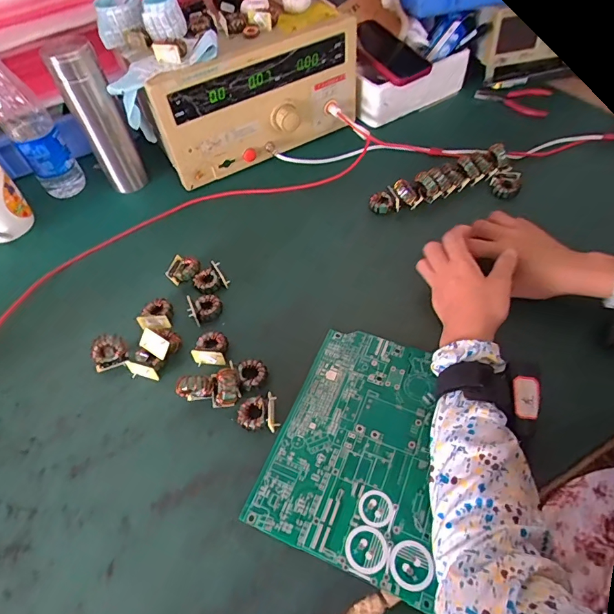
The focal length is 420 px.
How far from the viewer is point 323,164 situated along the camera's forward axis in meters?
0.65

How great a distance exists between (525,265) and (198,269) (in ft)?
1.25

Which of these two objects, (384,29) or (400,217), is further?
(384,29)

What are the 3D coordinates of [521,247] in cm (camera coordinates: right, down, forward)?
(22.8, -6.4, 44.6)

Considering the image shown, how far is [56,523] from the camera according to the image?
1.261 feet

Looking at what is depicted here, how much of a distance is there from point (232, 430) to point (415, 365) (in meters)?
0.20

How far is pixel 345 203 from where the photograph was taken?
0.59 metres

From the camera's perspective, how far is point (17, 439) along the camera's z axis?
433 millimetres

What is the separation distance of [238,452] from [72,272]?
0.32m

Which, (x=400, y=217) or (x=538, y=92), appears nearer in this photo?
(x=400, y=217)

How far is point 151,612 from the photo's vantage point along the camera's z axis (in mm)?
337

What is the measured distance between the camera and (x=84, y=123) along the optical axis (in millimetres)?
582

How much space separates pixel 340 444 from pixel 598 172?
478mm

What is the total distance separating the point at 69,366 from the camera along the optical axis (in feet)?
1.56

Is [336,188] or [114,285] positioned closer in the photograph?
[114,285]

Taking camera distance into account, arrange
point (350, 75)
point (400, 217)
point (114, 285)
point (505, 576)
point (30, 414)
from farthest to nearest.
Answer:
point (350, 75) > point (400, 217) > point (114, 285) > point (30, 414) > point (505, 576)

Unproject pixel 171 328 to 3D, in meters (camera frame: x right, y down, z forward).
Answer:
(-0.161, 0.025, 0.498)

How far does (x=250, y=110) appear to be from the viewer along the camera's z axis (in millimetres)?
595

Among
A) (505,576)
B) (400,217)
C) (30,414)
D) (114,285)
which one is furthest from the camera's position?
(400,217)

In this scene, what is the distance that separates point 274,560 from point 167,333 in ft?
0.86

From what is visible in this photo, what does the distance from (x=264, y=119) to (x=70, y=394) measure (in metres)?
0.46

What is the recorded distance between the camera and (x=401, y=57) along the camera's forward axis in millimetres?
698

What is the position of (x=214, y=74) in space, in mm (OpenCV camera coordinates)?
(-120, -303, 544)
